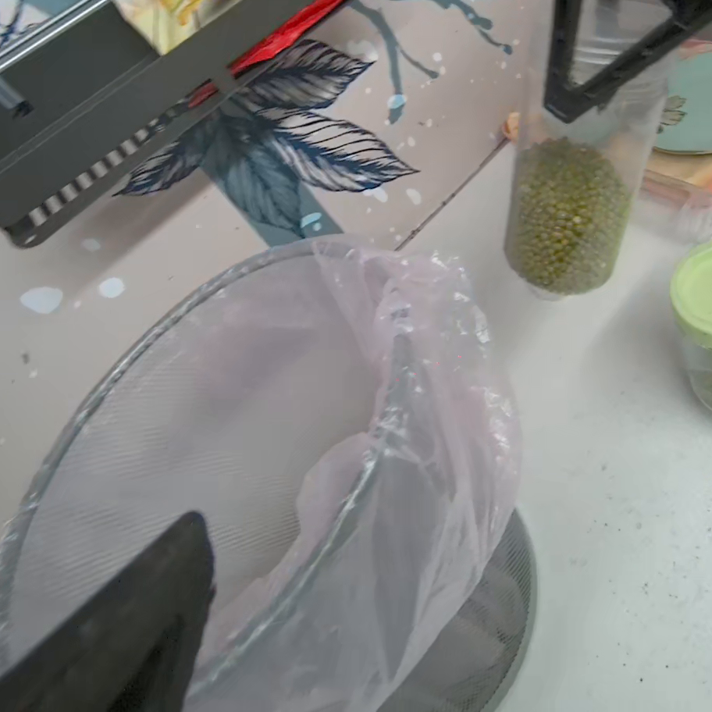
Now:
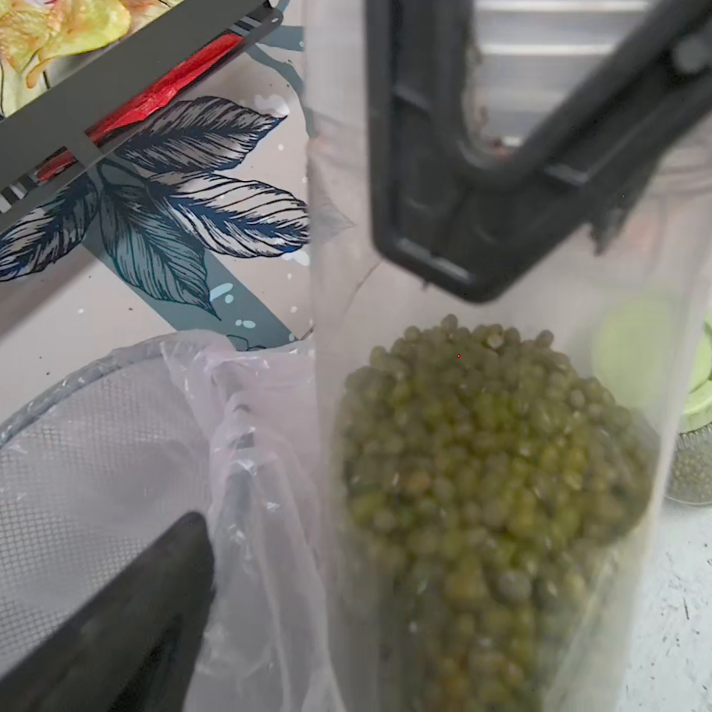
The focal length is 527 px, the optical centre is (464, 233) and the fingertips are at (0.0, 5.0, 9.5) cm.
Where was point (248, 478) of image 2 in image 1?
[408, 339]
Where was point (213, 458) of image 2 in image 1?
[376, 326]
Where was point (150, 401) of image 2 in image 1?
[295, 293]
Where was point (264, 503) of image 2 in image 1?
[420, 358]
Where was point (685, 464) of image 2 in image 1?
out of view
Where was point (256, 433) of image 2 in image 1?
[410, 309]
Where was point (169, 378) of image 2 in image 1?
[318, 272]
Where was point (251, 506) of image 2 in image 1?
[413, 359]
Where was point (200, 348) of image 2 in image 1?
[351, 246]
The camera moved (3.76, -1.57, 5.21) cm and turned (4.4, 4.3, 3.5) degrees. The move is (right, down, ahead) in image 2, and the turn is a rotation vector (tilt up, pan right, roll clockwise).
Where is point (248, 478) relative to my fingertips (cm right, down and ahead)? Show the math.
Same point in image 1: (408, 339)
Lens distortion: small
Corrected for the turn = (408, 339) rotated by (-4.4, -4.3, -3.5) degrees = (374, 388)
Disparity in x = 374 - 248 = 126 px
Pixels from centre = 374 - 464 = -90 px
Depth = (focal length × move right - pixels from centre × move ahead) / disparity = (527 × 3.76 - (-90) × 5.21) / 126 = (1981.52 - (-468.9)) / 126 = 2450.42 / 126 = 19.4 cm
Right of the camera ≈ -8.0 cm
Down from the camera ≈ 8.4 cm
From the fingertips = (right, down, depth) - fingertips = (-8.0, 8.4, 19.4) - (0.0, 5.0, 9.5) = (-8.0, 3.4, 9.9) cm
Is that point where the fingertips would close? no
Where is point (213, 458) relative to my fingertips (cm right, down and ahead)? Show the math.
Same point in image 1: (376, 326)
Lens distortion: small
Corrected for the turn = (376, 326) rotated by (-4.4, -4.3, -3.5) degrees = (340, 377)
Disparity in x = 340 - 213 = 127 px
Pixels from centre = 340 - 464 = -124 px
Depth = (focal length × move right - pixels from centre × move ahead) / disparity = (527 × 3.76 - (-124) × 5.21) / 127 = (1981.52 - (-646.04)) / 127 = 2627.56 / 127 = 20.7 cm
Right of the camera ≈ -9.9 cm
Down from the camera ≈ 8.3 cm
From the fingertips = (right, down, depth) - fingertips = (-9.9, 8.3, 20.7) - (0.0, 5.0, 9.5) = (-9.9, 3.3, 11.2) cm
Is that point where the fingertips would close? no
